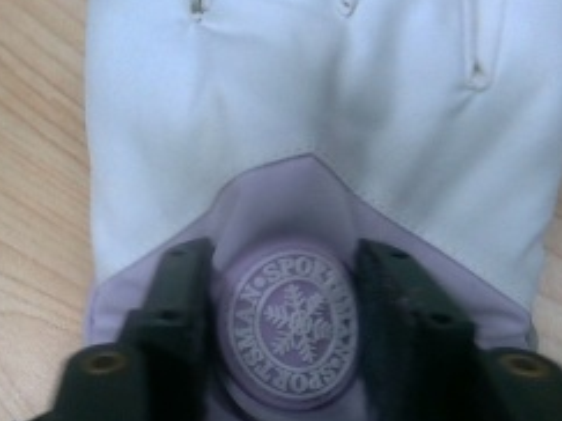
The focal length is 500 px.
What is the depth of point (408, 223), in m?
0.10
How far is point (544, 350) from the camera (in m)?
0.11
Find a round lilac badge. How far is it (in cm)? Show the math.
Position in the image: (290, 334)
Edges: (280, 245), (296, 408)
Size in pixels = sqrt((296 - 280)^2 + (408 - 245)^2) = 164 px
Real size ≈ 2.8 cm
Depth = focal length * real size / size in pixels = 500 * 2.8 / 164 = 8.5 cm
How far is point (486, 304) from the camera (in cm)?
9.6
